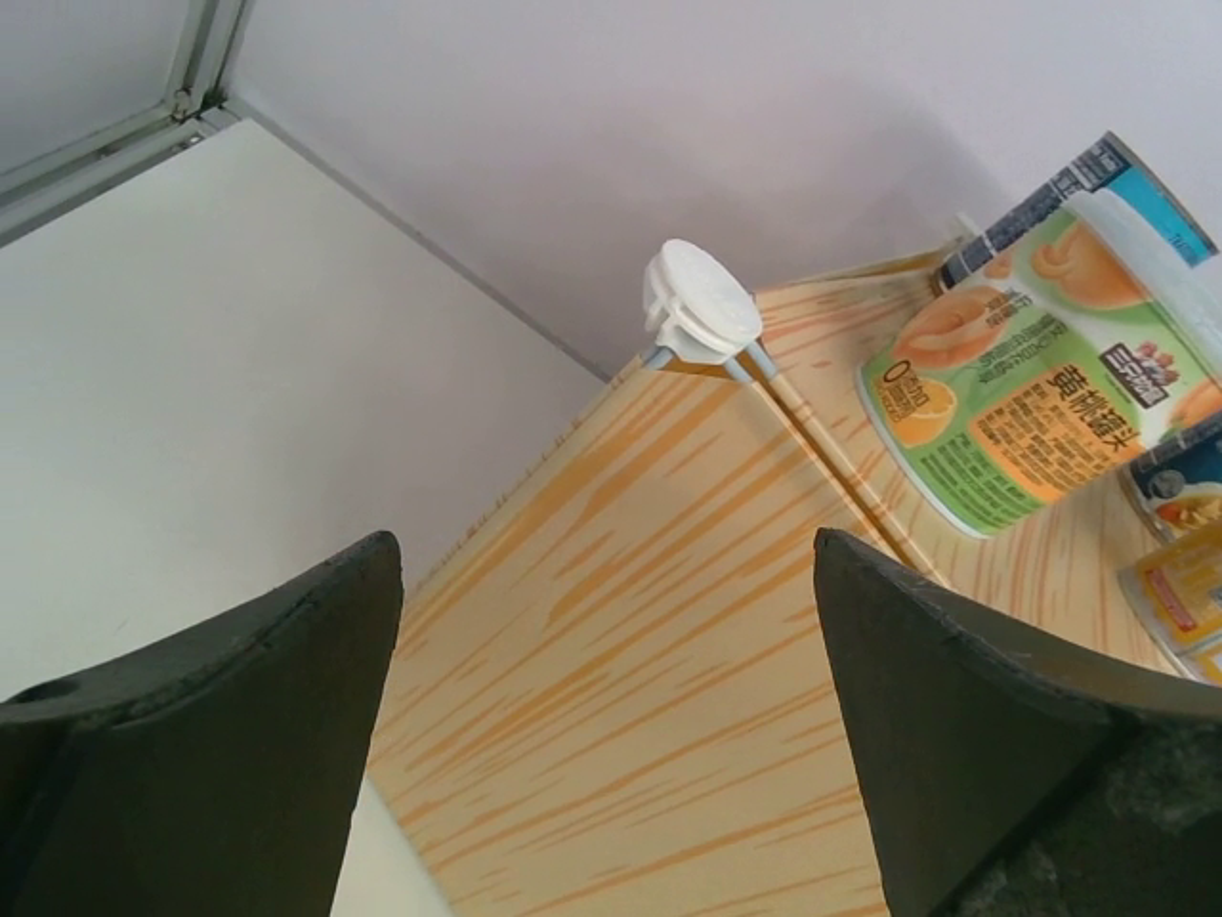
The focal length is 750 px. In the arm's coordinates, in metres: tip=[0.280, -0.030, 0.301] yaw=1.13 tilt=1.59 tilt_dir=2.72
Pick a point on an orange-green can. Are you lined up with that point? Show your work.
Orange-green can: pixel (1041, 373)
Where the gripper would land if it went straight down: (220, 856)
Error right in the picture ≈ 0.105 m
Error up in the picture ≈ 0.068 m
Picture right, in the arm's axes = (cos(yaw), sin(yaw)) = (cos(1.13), sin(1.13)) = (0.427, 0.904)
Picture up, in the arm's axes = (-sin(yaw), cos(yaw)) = (-0.904, 0.427)
Move = error right × picture right + error up × picture up = 0.105 × (0.427, 0.904) + 0.068 × (-0.904, 0.427) = (-0.017, 0.124) m
New position = tip + move = (0.280, -0.030) + (-0.017, 0.124) = (0.263, 0.094) m
Length of the move = √((-0.017)² + 0.124²) = 0.125 m
Lined up (within 0.02 m)? 0.125 ≥ 0.02, so no
